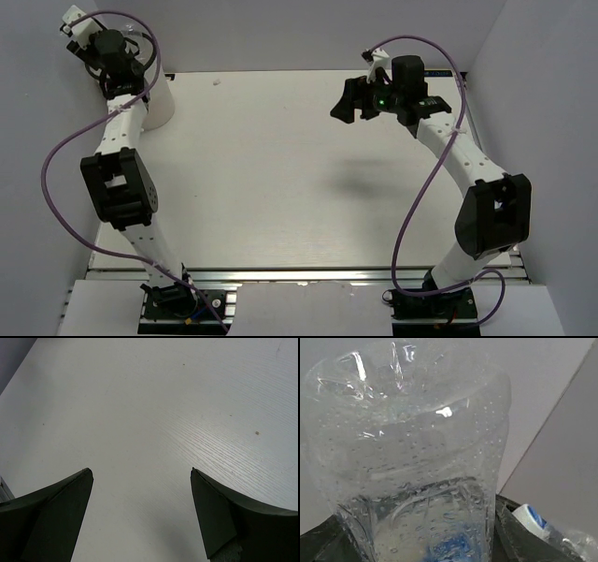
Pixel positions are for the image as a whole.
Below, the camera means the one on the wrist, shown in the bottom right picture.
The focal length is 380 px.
Find how much deeper the surface at x=519, y=371 is than the surface at x=325, y=353 in this image. No need to be exact. Write numbers in words.
=> one hundred twenty-one millimetres
Report the depth value at the surface at x=383, y=365. No need to be exact. Write numbers in words.
=> one hundred ninety-five millimetres
Judging from the image, how far is the surface at x=537, y=427 from the surface at x=312, y=510? No need to be exact. Write numbers in words.
=> two hundred thirty-eight millimetres
quick check: the surface at x=342, y=547 or the surface at x=537, y=427 closer to cam?
=> the surface at x=342, y=547
Under 910 millimetres from the camera, the surface at x=562, y=511?
=> yes
